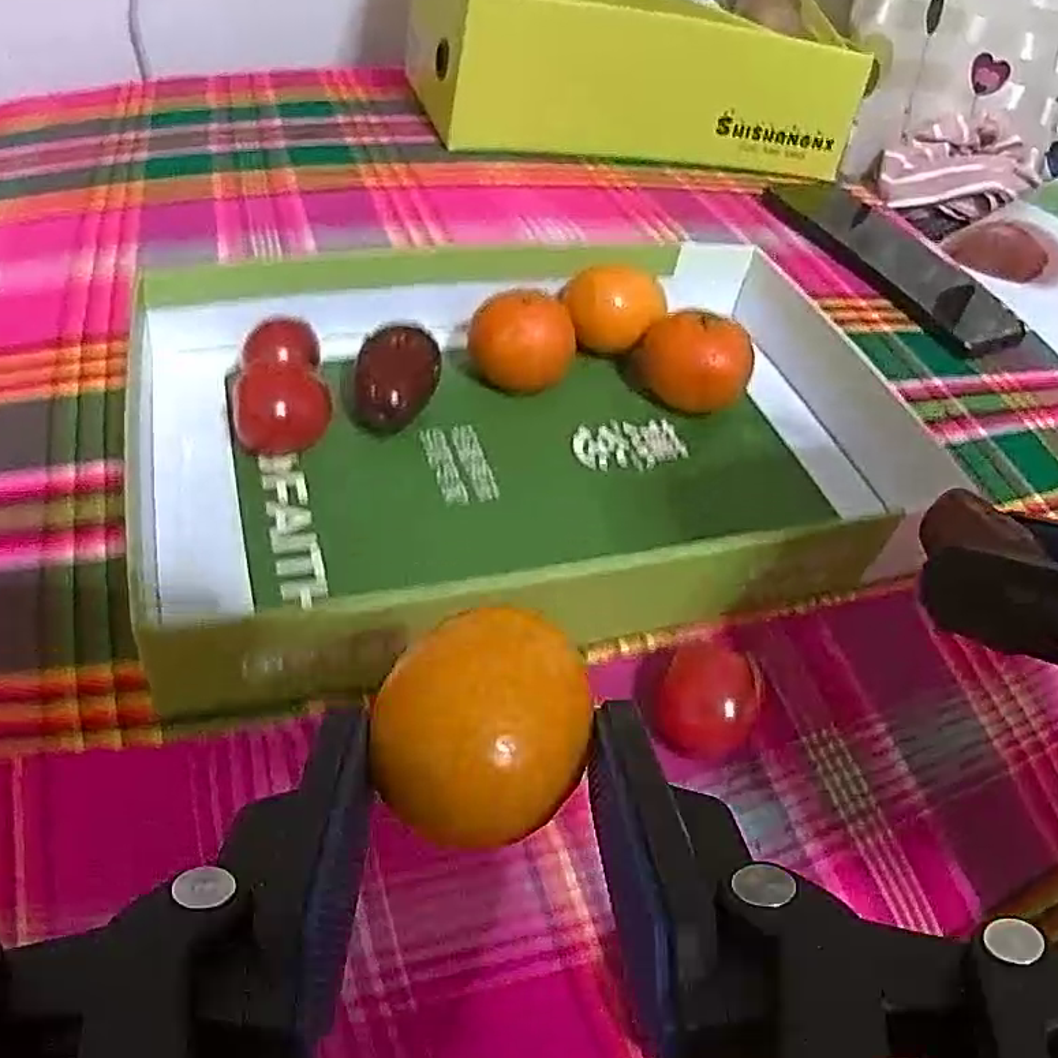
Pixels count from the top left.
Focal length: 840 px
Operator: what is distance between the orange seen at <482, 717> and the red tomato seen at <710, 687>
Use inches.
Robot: 4.1 in
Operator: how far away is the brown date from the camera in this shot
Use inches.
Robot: 10.3 in
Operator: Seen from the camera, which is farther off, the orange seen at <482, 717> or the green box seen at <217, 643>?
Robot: the green box
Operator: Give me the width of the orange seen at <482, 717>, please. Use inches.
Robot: 1.2 in
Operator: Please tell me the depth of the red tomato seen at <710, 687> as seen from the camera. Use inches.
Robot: 7.6 in
